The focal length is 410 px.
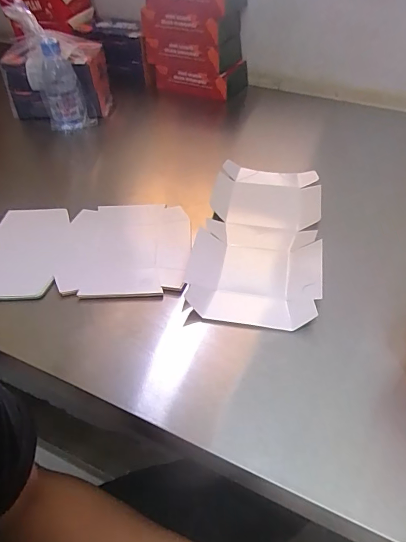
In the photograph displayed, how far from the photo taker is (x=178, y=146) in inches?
40.41

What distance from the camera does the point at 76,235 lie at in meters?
0.638

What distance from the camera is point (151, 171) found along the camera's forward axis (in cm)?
109.9

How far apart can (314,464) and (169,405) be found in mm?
150

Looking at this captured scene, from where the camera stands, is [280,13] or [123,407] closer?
[123,407]

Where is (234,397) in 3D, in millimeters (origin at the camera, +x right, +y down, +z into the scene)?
(33, 133, 425)

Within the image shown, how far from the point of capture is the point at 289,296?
52.0 centimetres

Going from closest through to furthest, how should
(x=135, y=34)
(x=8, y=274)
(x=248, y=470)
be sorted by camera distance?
1. (x=248, y=470)
2. (x=8, y=274)
3. (x=135, y=34)

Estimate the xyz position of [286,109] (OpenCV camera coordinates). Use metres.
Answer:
(0.195, -0.374, 0.948)

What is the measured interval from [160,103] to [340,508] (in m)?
0.893

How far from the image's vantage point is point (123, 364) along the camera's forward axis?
1.492 feet

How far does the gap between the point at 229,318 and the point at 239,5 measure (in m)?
0.708

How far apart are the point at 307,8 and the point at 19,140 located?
2.726 feet

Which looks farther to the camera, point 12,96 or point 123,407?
point 12,96

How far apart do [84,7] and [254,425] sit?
1.137m

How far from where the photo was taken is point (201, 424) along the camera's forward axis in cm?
40.4

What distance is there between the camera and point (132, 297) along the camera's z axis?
1.711 ft

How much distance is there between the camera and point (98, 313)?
1.659 feet

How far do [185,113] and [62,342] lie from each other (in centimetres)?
68.9

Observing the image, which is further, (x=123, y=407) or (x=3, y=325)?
(x=3, y=325)

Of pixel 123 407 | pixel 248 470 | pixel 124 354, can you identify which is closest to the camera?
pixel 248 470

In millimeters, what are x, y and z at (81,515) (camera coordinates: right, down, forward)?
(-125, 252, 419)

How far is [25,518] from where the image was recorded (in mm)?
400
